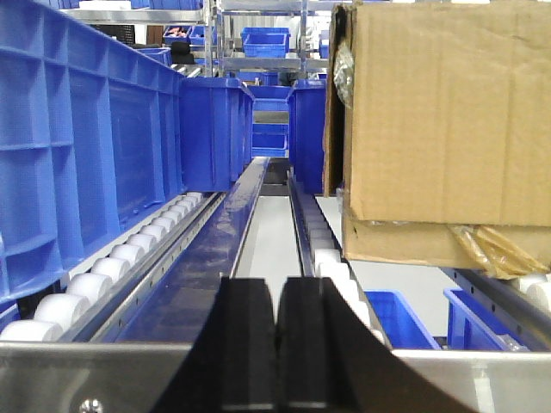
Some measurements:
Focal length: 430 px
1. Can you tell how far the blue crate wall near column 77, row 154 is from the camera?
320 mm
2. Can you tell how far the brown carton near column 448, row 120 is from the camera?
327 mm
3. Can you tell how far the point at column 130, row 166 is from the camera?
428 mm
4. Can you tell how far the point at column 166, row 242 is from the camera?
467 mm
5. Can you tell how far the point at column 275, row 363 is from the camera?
77 mm
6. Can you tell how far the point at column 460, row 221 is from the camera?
338 mm
